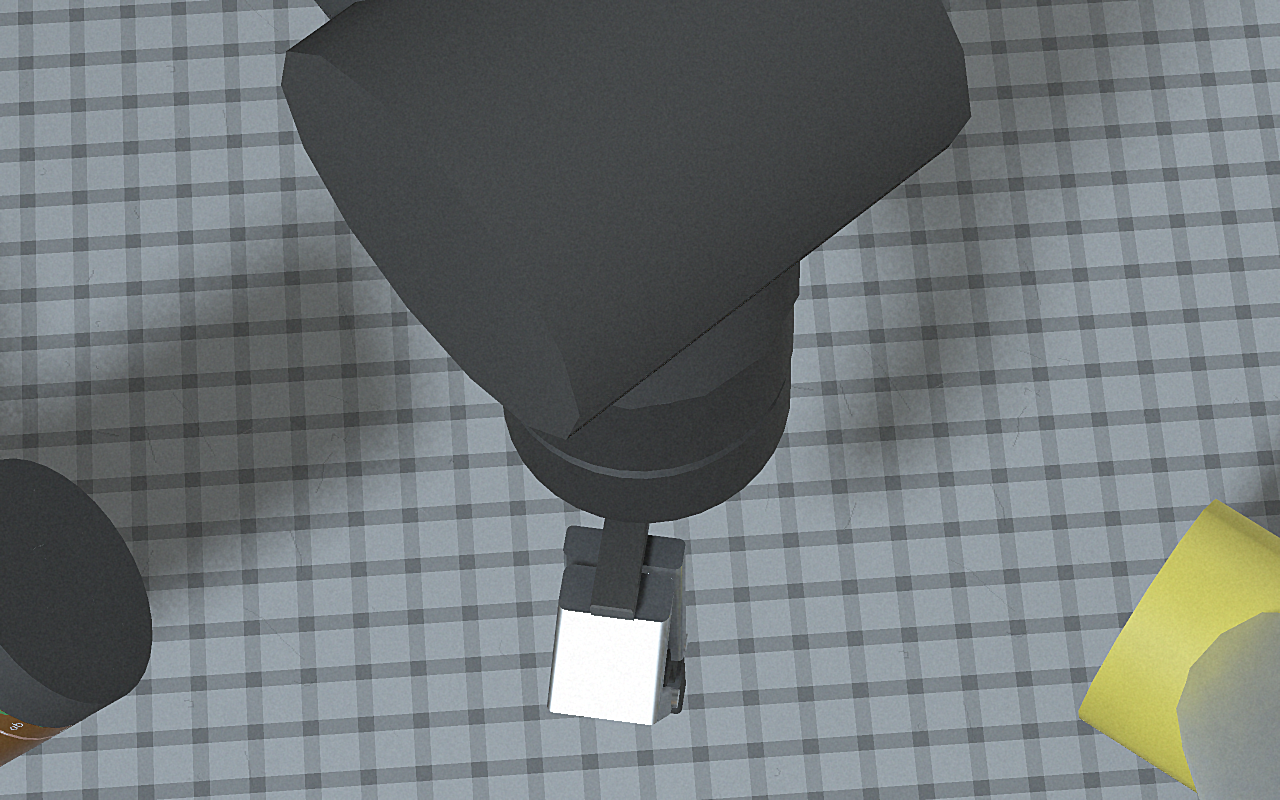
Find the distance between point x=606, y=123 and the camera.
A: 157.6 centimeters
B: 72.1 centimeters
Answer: B: 72.1 centimeters
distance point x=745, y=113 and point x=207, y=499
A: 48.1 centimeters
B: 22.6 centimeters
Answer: A: 48.1 centimeters
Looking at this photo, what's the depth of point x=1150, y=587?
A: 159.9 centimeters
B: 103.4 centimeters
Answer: B: 103.4 centimeters
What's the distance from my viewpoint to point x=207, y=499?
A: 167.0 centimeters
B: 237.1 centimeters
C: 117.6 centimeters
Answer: C: 117.6 centimeters
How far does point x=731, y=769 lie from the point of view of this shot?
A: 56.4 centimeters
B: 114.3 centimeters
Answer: B: 114.3 centimeters
